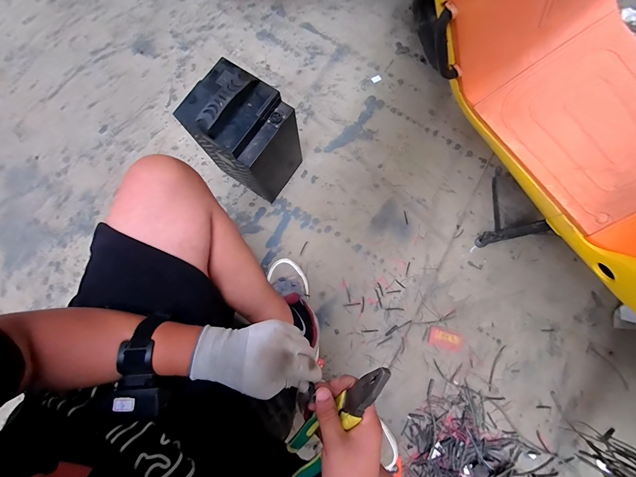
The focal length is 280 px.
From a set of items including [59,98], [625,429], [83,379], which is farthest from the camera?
[59,98]

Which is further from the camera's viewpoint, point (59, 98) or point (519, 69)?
point (59, 98)

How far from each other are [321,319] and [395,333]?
0.637 ft

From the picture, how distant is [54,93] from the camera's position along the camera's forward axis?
2.705 ft

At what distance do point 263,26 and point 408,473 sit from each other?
1299mm

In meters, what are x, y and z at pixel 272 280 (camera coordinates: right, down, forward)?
(-0.114, 0.107, 0.704)

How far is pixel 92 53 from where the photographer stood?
85.7 cm

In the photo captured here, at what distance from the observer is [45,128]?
0.790 meters

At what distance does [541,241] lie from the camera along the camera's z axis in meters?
0.750

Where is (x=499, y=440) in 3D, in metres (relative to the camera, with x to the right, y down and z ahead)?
(0.435, 0.485, 0.670)

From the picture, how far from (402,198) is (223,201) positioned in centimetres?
50.0

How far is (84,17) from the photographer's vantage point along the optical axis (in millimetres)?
884

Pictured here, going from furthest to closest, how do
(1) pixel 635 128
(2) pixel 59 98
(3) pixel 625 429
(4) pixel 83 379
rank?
(2) pixel 59 98
(3) pixel 625 429
(1) pixel 635 128
(4) pixel 83 379

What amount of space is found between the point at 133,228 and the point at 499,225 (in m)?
0.808

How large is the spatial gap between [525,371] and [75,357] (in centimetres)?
90.1

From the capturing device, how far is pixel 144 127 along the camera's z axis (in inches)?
32.29

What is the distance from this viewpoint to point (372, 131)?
31.83 inches

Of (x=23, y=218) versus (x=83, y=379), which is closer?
(x=83, y=379)

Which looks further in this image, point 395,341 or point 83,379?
point 395,341

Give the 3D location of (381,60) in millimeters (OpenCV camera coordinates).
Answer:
(197, -550, 860)

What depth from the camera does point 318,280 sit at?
74.0 centimetres

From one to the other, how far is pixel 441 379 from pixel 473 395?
0.269 ft

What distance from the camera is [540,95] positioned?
21.35 inches
